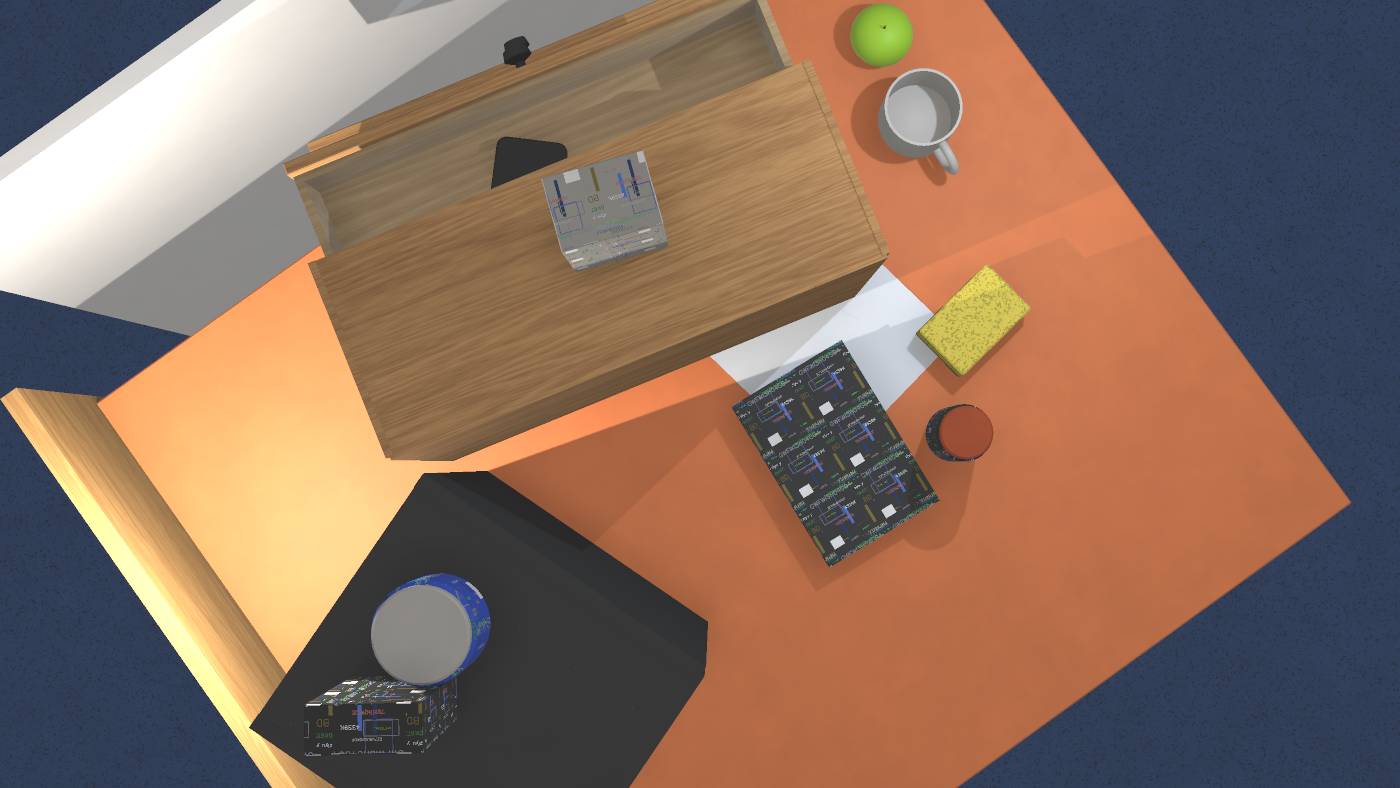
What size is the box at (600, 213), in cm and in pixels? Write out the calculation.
Real size ≈ 8.8 cm
Edge pixels: (554, 226), (655, 198)
Size in the image = √((655 - 554)² + (226 - 198)²) = 105 px
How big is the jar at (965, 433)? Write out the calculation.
Real size ≈ 7.1 cm
Edge pixels: (926, 433), (992, 433)
Size in the image = 992 - 926 = 66 px
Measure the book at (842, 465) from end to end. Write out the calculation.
Real size ≈ 21.1 cm
Edge pixels: (786, 373), (884, 533)
Size in the image = √((884 - 786)² + (533 - 373)²) = 188 px
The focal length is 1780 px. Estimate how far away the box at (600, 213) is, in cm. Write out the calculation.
Depth = focal length × real size / size in the image = 1780 × 8.8 / 105 = 149.2 cm
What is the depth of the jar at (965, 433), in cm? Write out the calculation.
Depth = focal length × real size / size in the image = 1780 × 7.1 / 66 = 191.5 cm
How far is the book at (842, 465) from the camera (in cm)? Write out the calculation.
Depth = focal length × real size / size in the image = 1780 × 21.1 / 188 = 199.8 cm
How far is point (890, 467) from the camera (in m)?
1.999
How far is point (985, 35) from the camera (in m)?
2.048
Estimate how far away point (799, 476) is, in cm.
200.0
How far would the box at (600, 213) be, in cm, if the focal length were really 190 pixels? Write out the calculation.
Depth = focal length × real size / size in the image = 190 × 8.8 / 105 = 15.9 cm
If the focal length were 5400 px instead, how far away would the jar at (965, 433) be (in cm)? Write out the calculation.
Depth = focal length × real size / size in the image = 5400 × 7.1 / 66 = 580.9 cm
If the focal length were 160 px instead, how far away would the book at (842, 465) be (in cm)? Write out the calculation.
Depth = focal length × real size / size in the image = 160 × 21.1 / 188 = 18.0 cm
